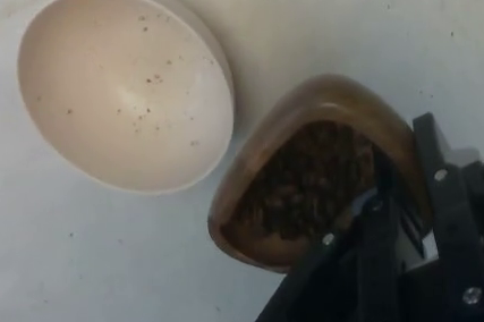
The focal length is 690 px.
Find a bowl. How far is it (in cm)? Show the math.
Location: (126, 86)
Edges: (20, 90), (232, 90)
Size in the image = 232 - 20 = 212 px
Physical size: about 11.9 cm
Distance from the camera = focal length * physical size / size in the image = 690 * 11.9 / 212 = 38.7 cm
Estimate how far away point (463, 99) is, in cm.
40.4
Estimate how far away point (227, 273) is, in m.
0.513
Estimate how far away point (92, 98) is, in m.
0.418
